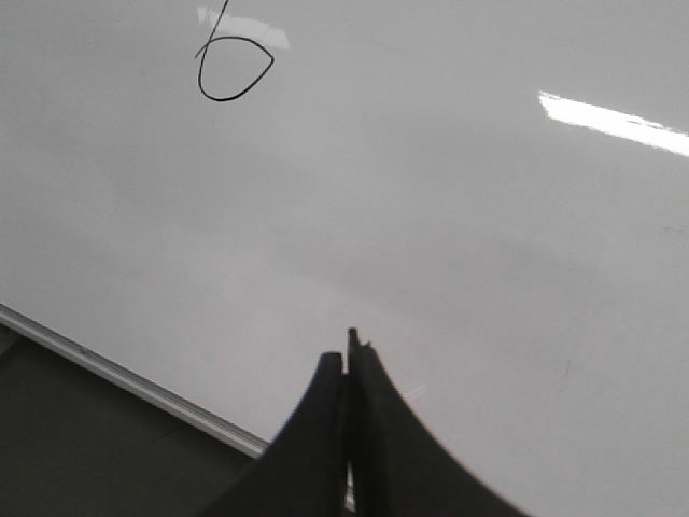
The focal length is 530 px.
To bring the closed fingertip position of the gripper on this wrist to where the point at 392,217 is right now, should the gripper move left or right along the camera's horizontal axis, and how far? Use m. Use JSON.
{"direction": "right", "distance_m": 0.030}

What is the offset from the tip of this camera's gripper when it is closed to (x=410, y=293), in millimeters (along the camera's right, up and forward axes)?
(42, 1, 227)

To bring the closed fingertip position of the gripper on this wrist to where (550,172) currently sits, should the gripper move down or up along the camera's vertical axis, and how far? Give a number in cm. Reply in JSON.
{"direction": "up", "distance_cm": 7.4}

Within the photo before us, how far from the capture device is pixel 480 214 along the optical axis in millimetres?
322

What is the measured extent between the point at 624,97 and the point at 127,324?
15.34 inches

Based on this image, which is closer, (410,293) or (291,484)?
(291,484)

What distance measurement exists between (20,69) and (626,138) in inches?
17.80

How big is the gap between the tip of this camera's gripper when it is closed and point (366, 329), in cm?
24.5

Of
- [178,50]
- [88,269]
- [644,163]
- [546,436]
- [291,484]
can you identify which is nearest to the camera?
[291,484]

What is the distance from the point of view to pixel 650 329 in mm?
296

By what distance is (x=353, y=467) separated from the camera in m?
0.092

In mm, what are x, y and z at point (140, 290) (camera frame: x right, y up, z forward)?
(-161, -35, 428)

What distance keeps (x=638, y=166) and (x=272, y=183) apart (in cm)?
22.5

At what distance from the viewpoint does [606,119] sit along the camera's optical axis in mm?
295

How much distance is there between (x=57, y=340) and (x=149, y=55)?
0.860 feet

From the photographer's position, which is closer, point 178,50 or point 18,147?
point 178,50

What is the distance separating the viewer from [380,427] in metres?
0.081

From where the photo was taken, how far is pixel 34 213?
0.455 m

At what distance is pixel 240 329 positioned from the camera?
39.9 centimetres

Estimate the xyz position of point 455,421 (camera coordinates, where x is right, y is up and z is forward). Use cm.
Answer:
(7.5, -11.4, 34.7)

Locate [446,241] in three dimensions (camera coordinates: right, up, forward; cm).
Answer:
(6.6, 0.3, 33.1)

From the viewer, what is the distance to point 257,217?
1.244 feet

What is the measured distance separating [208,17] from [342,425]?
14.21 inches

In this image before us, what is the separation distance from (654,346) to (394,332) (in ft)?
0.487

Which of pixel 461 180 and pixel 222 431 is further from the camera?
pixel 222 431

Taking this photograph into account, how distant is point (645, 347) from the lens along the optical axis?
0.297m

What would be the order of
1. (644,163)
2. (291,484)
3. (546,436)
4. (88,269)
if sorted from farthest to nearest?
1. (88,269)
2. (546,436)
3. (644,163)
4. (291,484)
